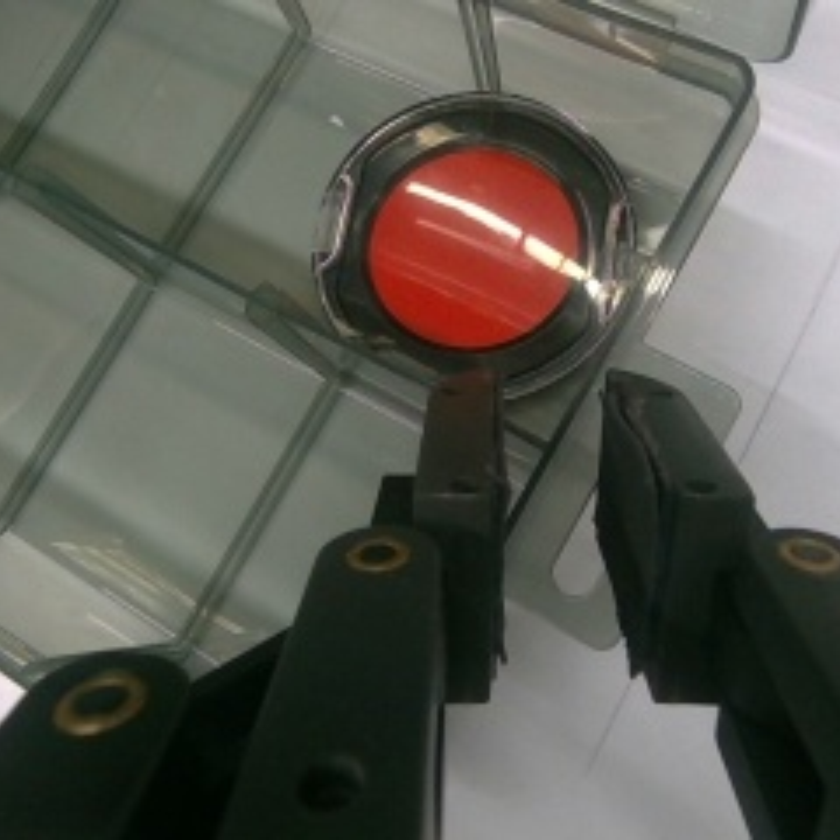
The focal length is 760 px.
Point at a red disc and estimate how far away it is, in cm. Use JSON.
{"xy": [477, 239], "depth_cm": 13.8}
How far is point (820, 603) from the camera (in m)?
0.066
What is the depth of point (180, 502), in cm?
15.0
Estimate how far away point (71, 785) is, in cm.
5.1
